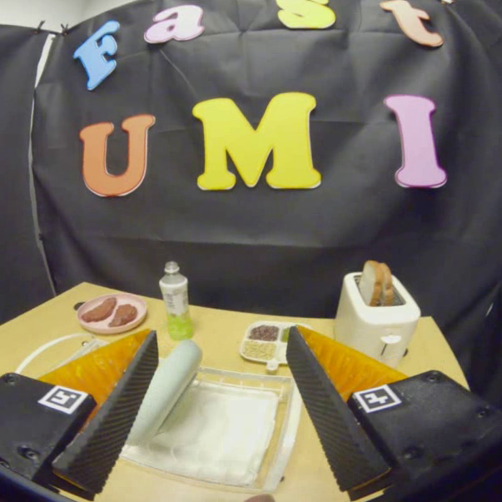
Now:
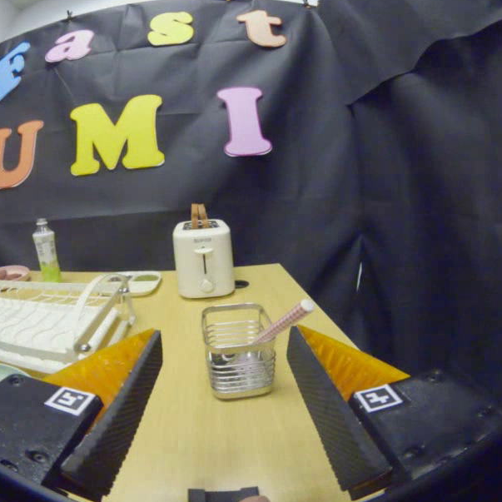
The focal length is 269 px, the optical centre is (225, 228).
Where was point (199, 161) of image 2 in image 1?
[364, 188]
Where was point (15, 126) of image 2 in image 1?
[118, 121]
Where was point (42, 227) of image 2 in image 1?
[172, 276]
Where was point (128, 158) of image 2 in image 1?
[274, 175]
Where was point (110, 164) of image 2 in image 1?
[249, 180]
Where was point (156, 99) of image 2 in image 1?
[309, 99]
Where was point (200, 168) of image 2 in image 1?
[364, 197]
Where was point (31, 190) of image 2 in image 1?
[144, 201]
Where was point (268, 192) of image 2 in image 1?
[430, 229]
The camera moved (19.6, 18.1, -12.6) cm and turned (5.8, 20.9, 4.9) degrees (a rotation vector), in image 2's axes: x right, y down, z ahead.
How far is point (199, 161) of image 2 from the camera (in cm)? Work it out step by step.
In image 1: (364, 188)
Lens distortion: too large to triangulate
Estimated depth ≈ 87.4 cm
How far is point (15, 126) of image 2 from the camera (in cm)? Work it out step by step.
In image 1: (118, 121)
Lens distortion: too large to triangulate
Estimated depth ≈ 74.4 cm
